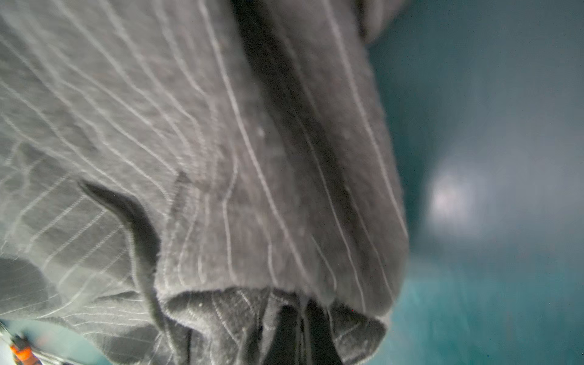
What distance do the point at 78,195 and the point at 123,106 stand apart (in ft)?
0.228

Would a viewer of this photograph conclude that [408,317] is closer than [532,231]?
No

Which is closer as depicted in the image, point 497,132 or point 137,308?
point 497,132

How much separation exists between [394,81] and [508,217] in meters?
0.057

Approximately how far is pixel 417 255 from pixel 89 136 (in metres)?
0.138

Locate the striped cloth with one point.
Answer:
(220, 158)

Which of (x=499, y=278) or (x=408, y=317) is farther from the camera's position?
(x=408, y=317)

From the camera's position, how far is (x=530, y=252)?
70 millimetres

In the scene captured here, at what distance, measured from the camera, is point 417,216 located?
0.253 feet

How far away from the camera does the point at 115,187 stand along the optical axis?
9.5 centimetres

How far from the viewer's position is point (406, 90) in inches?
2.41

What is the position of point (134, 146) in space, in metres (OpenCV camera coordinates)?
(-0.061, -0.011, 0.077)

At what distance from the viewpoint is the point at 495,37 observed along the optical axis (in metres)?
0.051

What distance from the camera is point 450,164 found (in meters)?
0.066

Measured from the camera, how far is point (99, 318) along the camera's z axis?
164mm

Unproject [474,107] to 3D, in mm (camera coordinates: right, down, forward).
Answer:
(51, -19, 58)

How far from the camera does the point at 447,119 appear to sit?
6.1 cm
